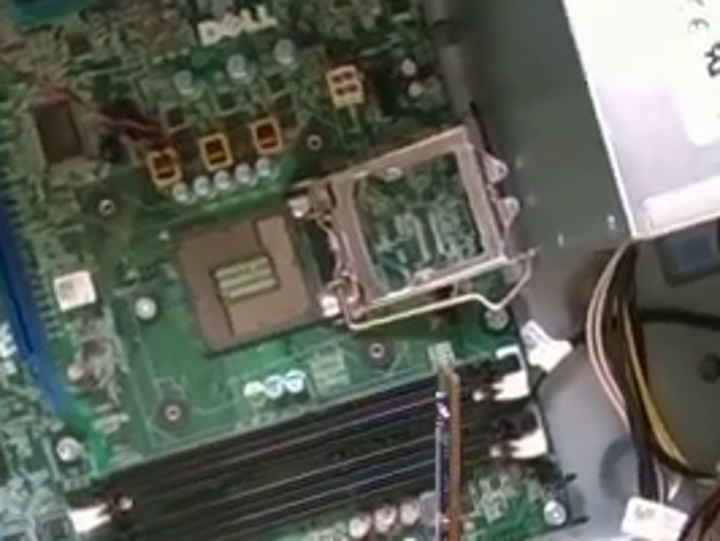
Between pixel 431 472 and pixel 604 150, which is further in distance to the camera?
pixel 431 472

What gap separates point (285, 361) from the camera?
375mm

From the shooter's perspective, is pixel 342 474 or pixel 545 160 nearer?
pixel 545 160

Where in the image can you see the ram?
(450, 520)

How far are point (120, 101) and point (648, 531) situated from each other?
0.231 m

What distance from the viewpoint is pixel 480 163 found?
0.353 metres

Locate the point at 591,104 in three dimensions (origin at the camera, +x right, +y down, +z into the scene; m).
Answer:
(0.051, -0.036, 0.238)

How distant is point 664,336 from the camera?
0.385 m

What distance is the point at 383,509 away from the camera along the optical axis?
36.2 centimetres

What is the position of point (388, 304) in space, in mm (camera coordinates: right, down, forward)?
(10, 12, 366)

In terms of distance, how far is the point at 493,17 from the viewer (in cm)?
31.6

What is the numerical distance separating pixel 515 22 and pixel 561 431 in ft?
0.519

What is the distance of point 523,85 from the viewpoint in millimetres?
299

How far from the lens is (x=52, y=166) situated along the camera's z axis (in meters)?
0.377

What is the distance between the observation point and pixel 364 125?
37.8 cm

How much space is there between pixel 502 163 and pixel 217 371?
0.121 metres

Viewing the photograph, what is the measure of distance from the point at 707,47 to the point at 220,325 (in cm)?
19.6

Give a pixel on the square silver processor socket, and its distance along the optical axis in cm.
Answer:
[426,223], 37.7 cm

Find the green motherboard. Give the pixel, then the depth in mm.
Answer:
[50, 358], 373 mm

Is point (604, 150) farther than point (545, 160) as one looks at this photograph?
No
